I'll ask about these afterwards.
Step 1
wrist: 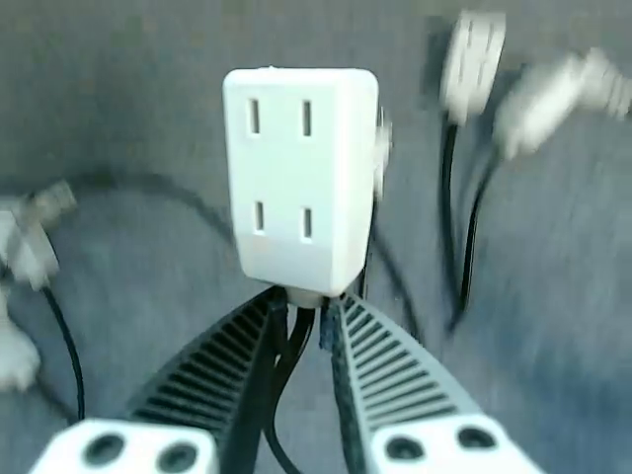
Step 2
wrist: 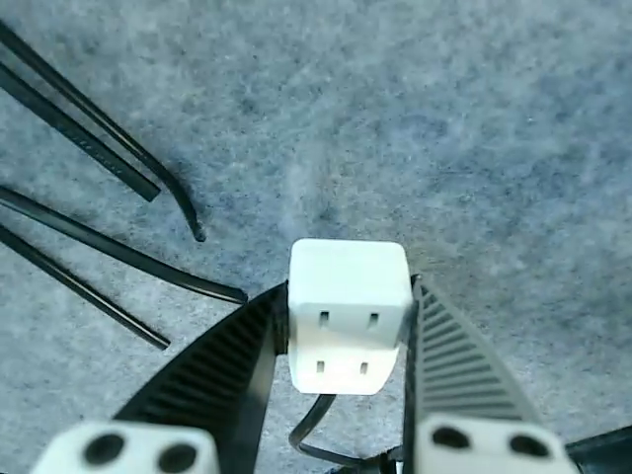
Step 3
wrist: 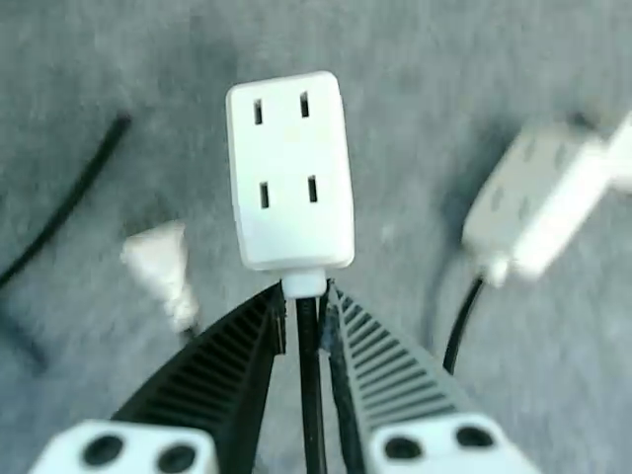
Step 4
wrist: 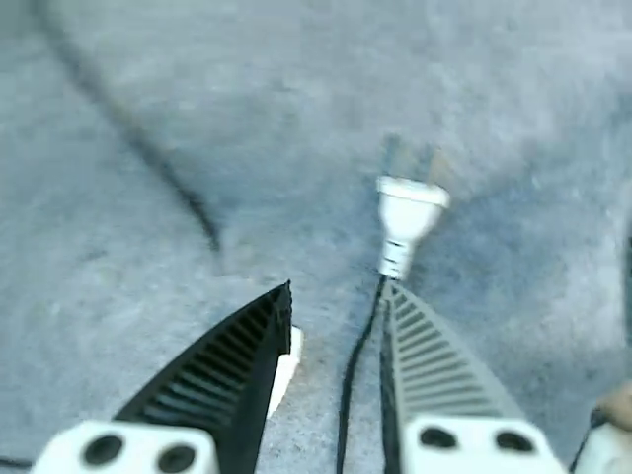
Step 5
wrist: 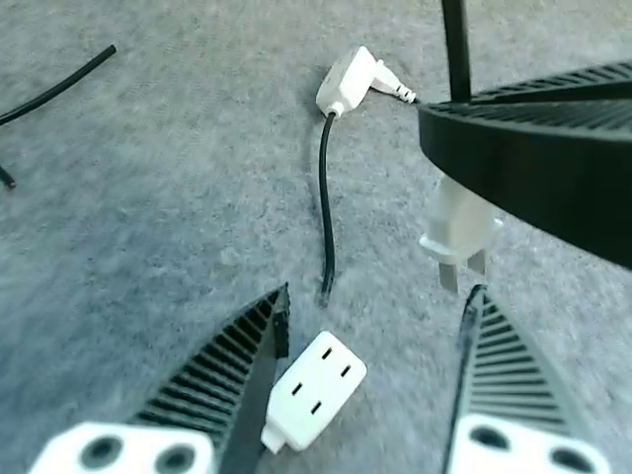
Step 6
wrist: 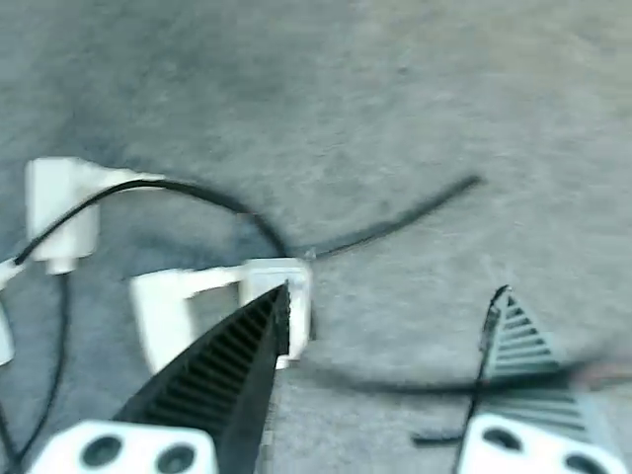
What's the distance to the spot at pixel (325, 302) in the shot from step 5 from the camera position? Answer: 257 mm, roughly.
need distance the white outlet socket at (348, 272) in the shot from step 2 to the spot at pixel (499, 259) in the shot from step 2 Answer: Around 87 mm.
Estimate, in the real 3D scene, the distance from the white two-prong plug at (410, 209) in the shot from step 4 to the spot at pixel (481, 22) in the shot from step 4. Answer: Around 70 mm, point to point.
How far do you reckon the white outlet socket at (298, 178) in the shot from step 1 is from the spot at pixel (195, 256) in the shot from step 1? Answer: 228 mm
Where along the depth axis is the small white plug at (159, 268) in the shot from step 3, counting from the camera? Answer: Approximately 188 mm.
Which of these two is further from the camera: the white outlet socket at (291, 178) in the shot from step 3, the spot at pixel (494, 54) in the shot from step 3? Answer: The spot at pixel (494, 54) in the shot from step 3, I'd say.
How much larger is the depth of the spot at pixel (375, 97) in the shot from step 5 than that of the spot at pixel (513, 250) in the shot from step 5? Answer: That's about 96 mm.
